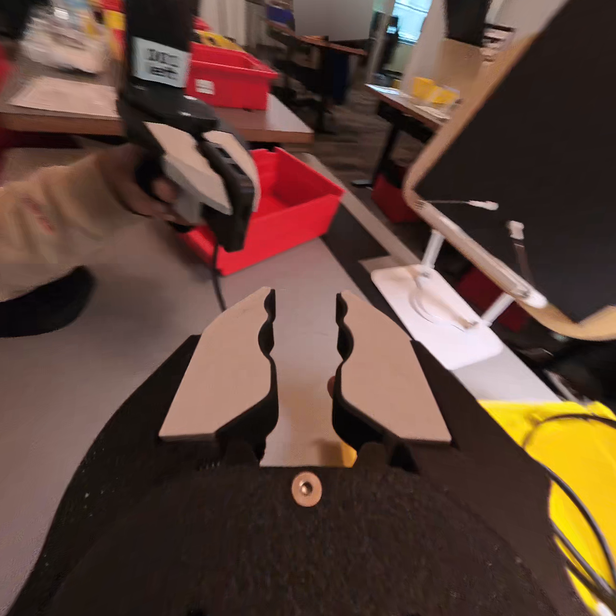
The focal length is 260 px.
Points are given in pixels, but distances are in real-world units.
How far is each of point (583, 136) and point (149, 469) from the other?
46.2 centimetres

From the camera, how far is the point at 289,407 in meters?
0.326

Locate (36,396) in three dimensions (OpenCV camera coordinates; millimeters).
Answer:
(-295, 96, 281)

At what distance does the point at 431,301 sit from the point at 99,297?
1.811 ft

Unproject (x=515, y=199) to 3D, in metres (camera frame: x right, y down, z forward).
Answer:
(0.260, -0.136, 0.324)

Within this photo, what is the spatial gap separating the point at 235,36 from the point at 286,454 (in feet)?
20.915

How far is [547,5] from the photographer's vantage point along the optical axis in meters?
3.043

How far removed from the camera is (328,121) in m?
3.638

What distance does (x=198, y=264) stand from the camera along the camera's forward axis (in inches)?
17.82

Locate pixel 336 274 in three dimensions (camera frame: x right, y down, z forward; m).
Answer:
(0.056, -0.067, 0.508)

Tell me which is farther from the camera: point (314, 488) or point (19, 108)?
point (19, 108)

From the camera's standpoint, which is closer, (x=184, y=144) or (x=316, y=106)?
(x=184, y=144)

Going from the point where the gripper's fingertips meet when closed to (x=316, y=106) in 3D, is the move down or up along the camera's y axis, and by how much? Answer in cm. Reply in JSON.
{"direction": "up", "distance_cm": 270.7}

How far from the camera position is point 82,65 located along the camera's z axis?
0.739 meters

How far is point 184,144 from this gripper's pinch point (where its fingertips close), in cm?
15.1

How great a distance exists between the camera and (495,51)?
2.093 meters

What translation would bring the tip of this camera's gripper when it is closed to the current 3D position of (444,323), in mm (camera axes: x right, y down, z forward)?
(249, 37, 325)

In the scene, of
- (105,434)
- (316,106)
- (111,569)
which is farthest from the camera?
(316,106)

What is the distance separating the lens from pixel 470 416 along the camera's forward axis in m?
0.068

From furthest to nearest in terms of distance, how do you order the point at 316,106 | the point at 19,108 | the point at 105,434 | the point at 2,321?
the point at 316,106
the point at 19,108
the point at 2,321
the point at 105,434

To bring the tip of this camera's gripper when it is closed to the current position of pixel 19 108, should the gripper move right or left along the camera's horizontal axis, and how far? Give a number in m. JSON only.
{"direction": "left", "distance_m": 0.611}

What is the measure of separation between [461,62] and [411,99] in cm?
40.2

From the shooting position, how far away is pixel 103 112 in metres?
0.623

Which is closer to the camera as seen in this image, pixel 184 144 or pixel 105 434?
pixel 105 434

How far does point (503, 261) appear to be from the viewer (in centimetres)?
32.7

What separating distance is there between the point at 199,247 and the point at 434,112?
6.699ft

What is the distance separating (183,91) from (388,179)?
6.929 feet
